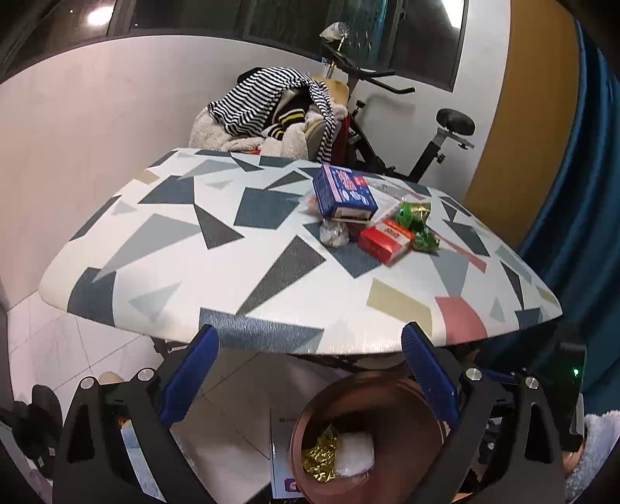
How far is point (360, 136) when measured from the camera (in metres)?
1.178

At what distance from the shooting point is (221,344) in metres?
0.194

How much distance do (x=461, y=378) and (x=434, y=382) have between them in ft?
0.036

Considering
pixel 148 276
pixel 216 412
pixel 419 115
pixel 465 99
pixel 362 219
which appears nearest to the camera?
pixel 148 276

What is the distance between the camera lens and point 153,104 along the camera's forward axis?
71.1 centimetres

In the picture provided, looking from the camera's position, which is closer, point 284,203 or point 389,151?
point 284,203

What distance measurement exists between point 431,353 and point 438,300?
9.09 inches

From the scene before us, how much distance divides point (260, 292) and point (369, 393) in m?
0.294

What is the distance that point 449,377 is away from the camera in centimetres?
6.7

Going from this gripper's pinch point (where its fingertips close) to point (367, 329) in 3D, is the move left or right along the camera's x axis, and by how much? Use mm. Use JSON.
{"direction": "right", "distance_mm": 61}

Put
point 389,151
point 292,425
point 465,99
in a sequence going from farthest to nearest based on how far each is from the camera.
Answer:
point 389,151 → point 465,99 → point 292,425

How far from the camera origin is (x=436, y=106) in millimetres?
1042

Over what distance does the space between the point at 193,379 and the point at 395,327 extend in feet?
0.689

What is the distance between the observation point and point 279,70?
792mm

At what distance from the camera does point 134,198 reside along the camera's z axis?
0.343 m

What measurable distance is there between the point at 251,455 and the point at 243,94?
4.147 ft

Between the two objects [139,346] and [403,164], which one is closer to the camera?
[139,346]

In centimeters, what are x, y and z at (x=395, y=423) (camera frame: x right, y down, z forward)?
(17.9, 33.7, 37.7)

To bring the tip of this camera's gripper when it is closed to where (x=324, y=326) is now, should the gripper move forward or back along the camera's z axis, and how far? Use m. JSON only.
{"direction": "forward", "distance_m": 0.093}

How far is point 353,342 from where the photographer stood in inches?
8.58

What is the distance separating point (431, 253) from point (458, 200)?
113.2 cm

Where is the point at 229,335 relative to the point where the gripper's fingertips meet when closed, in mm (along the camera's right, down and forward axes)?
(-71, 35, 69)

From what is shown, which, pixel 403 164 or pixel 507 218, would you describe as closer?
pixel 507 218

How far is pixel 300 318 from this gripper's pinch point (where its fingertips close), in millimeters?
99

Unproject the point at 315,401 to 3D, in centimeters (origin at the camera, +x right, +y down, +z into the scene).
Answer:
(1.0, 20.5, 29.6)

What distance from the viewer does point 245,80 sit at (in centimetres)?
81.8

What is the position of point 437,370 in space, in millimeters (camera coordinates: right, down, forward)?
(48, 42, 73)
